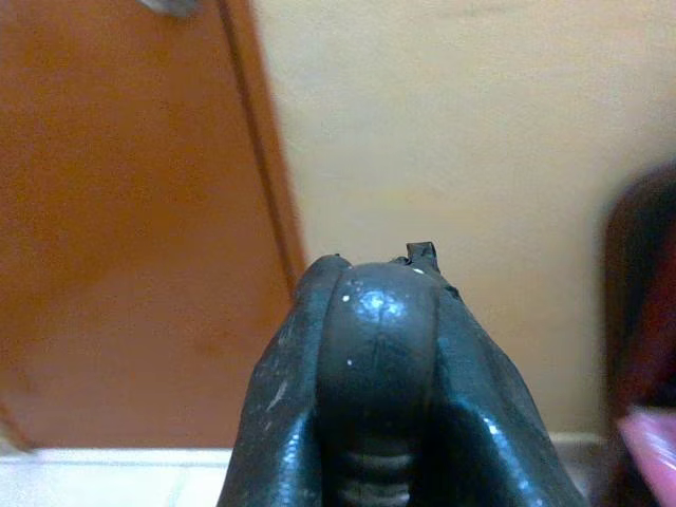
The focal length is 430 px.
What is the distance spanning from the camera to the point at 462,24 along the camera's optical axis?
0.469m

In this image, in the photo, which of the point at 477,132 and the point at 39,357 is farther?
the point at 39,357

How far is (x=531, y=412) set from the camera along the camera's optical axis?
0.202 feet

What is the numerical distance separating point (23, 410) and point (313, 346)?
116.8 centimetres

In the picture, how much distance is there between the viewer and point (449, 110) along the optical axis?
52.1cm

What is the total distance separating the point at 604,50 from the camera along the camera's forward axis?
0.477 meters

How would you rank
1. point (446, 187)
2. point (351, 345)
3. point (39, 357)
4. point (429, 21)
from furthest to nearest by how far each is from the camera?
1. point (39, 357)
2. point (446, 187)
3. point (429, 21)
4. point (351, 345)

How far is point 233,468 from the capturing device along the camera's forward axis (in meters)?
0.056

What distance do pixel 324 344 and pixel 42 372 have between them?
3.409ft

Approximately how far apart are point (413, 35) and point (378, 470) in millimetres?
502

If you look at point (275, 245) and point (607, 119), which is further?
point (275, 245)

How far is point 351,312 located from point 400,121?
0.506 meters

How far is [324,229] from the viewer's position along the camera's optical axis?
642 mm

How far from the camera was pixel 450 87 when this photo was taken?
50.6cm

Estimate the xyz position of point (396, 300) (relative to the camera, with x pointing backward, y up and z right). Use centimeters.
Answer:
(-6.1, -0.8, 0.8)

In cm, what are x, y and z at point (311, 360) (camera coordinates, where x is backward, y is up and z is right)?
(-6.2, -1.6, -0.4)

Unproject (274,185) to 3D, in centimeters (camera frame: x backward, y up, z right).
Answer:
(-59.3, 8.5, -9.1)

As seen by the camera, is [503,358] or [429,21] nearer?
[503,358]

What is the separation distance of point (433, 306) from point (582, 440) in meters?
0.975

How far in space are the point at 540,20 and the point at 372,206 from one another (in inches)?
11.50

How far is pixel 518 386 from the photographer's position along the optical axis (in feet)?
0.212

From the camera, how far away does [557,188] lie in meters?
0.568

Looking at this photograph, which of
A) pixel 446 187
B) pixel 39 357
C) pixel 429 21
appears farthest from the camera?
pixel 39 357
